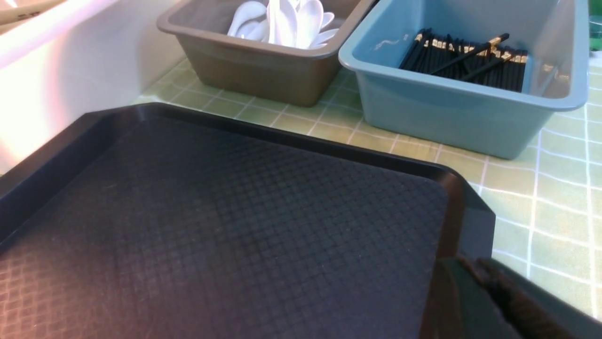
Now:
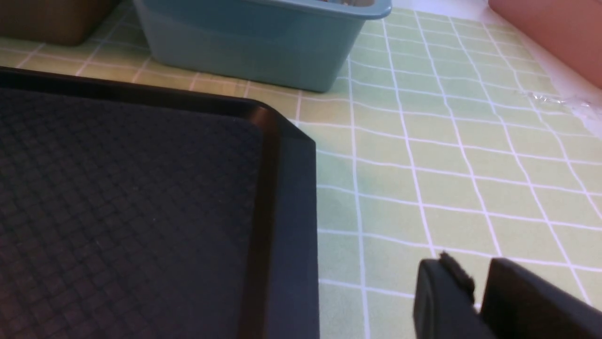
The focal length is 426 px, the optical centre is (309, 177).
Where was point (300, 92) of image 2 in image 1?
[487, 158]
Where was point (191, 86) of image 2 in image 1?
[391, 147]
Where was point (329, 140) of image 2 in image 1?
[510, 208]
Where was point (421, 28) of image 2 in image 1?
out of view
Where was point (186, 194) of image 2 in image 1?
[384, 239]
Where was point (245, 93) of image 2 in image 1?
[436, 156]
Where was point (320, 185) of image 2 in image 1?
[495, 250]
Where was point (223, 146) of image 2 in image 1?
[415, 203]
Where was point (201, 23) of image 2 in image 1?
[409, 103]
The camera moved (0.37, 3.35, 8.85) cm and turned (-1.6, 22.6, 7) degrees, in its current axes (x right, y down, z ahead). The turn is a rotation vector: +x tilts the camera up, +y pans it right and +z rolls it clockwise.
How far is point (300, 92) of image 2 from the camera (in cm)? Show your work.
Same point in image 1: (487, 158)
Lens distortion: small
Corrected for the turn = (487, 158) rotated by (1.6, -22.6, -7) degrees = (306, 138)
Parallax in y = 138 - 92 = 46 px
Pixels from centre = 138 - 177 = -39 px
Depth = (focal length × move down - pixels from centre × move ahead) / parallax = (426 × 3.35 - (-39) × 8.85) / 46 = (1427.1 - (-345.15)) / 46 = 1772.25 / 46 = 38.5 cm
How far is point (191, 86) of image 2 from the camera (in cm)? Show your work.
Same point in image 1: (391, 147)
Lens distortion: small
Corrected for the turn = (391, 147) rotated by (1.6, -22.6, -7) degrees = (216, 135)
Parallax in y = 135 - 86 = 49 px
Pixels from centre = 135 - 177 = -42 px
Depth = (focal length × move down - pixels from centre × move ahead) / parallax = (426 × 3.35 - (-42) × 8.85) / 49 = (1427.1 - (-371.7)) / 49 = 1798.8 / 49 = 36.7 cm
